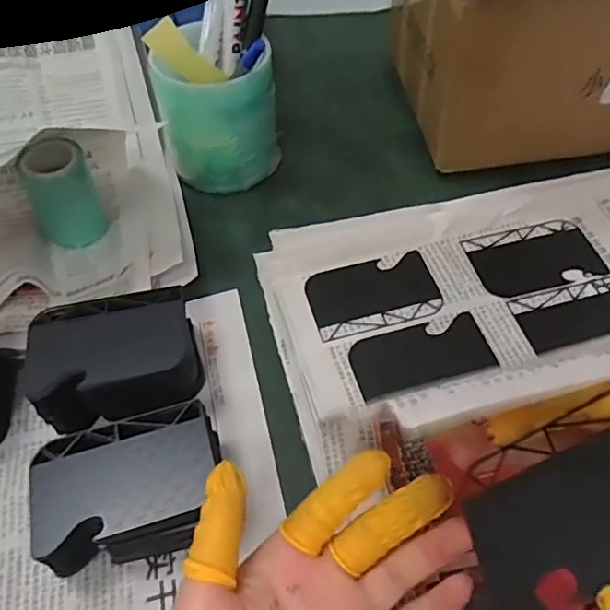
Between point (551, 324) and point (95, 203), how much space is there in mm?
313

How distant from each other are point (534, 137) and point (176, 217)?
0.872 ft

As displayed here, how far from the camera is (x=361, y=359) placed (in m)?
0.345

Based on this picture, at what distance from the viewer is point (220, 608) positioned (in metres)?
0.207

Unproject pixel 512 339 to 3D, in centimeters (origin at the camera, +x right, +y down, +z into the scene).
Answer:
(12.7, 2.1, 35.0)

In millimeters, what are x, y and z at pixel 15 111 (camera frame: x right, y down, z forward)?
(-217, -145, 428)

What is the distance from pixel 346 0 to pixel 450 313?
408 millimetres

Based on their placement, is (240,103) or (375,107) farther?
(375,107)

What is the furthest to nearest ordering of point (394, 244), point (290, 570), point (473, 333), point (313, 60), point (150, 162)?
point (313, 60) > point (150, 162) > point (394, 244) > point (473, 333) > point (290, 570)

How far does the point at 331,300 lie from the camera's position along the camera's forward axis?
14.74 inches

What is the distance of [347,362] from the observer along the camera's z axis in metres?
0.344

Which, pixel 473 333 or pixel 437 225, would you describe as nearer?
pixel 473 333

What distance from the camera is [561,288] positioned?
0.371 m

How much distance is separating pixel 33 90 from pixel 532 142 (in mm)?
375

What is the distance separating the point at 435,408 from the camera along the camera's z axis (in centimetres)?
17.8

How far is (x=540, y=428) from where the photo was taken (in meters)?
0.203

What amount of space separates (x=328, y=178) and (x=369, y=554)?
0.284m

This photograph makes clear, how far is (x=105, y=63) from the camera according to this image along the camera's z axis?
1.440 feet

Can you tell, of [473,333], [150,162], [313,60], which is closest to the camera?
[473,333]

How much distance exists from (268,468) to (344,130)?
0.290 metres

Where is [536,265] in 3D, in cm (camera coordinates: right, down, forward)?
(15.5, -2.6, 38.2)

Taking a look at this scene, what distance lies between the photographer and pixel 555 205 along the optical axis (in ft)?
1.338
